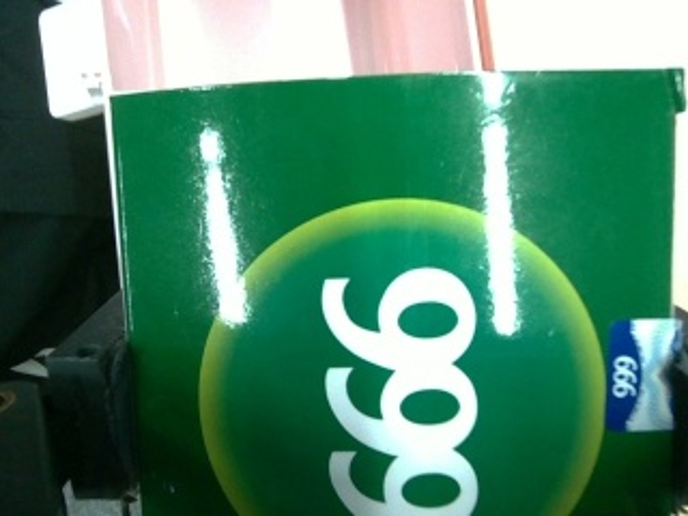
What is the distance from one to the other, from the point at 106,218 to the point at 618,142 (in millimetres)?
311

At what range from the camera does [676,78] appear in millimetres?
63

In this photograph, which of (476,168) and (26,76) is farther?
(26,76)

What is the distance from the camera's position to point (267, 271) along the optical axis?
0.07 m

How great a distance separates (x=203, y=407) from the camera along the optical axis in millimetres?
69

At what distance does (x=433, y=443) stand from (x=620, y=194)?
4.4cm

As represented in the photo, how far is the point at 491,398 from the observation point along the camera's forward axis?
2.65 inches

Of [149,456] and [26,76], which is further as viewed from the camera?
[26,76]

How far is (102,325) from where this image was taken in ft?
0.24

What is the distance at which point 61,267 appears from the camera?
0.999ft

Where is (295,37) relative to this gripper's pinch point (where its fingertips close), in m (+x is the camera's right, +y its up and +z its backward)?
(-0.040, 0.158, -0.208)

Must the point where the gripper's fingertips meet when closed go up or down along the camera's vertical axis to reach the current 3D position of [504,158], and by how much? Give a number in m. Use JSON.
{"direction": "up", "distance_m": 0.020}

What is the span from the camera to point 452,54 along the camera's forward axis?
340 millimetres

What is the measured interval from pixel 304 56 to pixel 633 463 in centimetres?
31.0

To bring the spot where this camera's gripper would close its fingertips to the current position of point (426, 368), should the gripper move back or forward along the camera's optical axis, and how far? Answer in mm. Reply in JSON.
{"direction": "back", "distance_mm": 46}

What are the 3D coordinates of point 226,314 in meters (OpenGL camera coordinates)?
(-0.017, -0.008, -0.067)

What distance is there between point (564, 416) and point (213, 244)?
5.6 cm

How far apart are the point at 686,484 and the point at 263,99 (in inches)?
3.25

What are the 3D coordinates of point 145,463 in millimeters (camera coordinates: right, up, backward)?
(-31, -32, -71)

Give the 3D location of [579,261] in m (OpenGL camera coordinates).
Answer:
(0.033, 0.000, -0.066)

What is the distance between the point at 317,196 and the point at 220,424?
3.6 cm

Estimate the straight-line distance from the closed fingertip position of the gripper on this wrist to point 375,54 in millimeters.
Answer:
264

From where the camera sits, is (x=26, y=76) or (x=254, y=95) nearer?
(x=254, y=95)

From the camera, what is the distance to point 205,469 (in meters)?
0.07

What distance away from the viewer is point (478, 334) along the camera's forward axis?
0.217 ft
